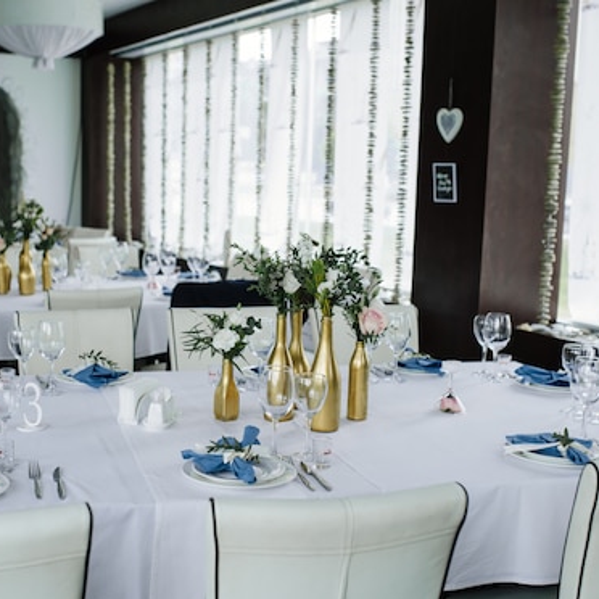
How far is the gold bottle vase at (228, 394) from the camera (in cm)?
297.9
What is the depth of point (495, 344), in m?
3.604
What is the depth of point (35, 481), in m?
2.404
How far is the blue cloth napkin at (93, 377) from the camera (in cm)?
343.0
